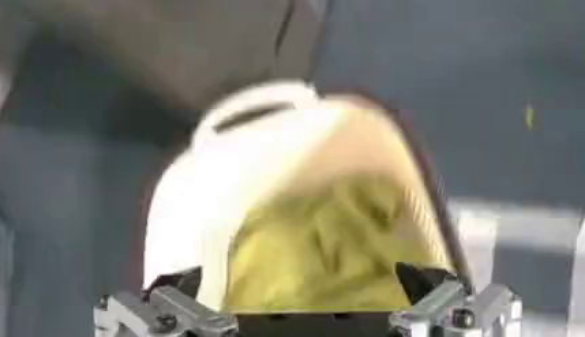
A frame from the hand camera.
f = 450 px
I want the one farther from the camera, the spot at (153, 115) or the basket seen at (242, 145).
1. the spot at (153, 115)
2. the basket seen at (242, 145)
1. the spot at (153, 115)
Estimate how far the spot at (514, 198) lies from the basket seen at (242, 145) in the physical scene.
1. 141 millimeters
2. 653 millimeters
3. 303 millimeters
3. 303 millimeters
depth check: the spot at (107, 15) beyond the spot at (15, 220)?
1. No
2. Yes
1. No
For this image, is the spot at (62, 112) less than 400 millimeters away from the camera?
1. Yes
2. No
2. No
